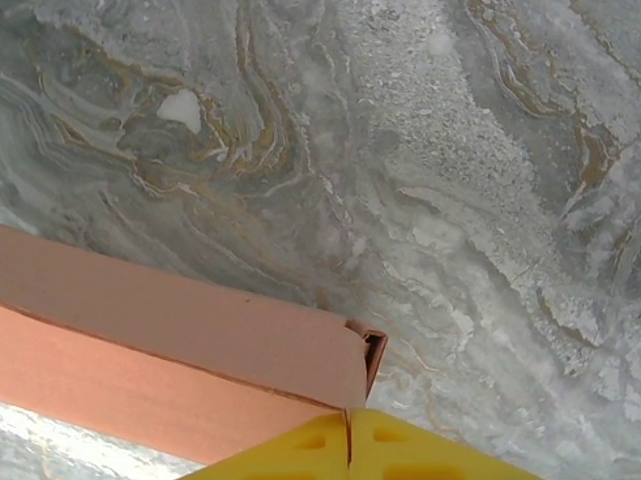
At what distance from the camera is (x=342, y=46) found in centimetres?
24.5

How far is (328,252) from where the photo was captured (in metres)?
0.239

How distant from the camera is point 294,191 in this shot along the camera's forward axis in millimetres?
241

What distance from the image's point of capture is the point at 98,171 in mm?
241

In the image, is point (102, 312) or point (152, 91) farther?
point (152, 91)

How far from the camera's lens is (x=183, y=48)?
245mm

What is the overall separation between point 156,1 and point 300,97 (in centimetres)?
8.3

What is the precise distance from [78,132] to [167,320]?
170 millimetres

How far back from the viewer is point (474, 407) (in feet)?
0.769

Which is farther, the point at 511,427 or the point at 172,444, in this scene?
the point at 511,427

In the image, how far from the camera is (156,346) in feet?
0.335

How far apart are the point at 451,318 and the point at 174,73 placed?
175mm

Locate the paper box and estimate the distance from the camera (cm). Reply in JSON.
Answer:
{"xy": [120, 335], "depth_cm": 10.5}

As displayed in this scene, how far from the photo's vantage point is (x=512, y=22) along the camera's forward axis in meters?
0.246

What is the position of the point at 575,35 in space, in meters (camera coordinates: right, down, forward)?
(0.126, -0.101, 0.246)

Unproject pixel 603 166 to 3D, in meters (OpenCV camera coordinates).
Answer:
(0.138, -0.036, 0.242)

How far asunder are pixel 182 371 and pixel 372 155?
163mm

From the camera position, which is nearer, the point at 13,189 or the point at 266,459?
the point at 266,459
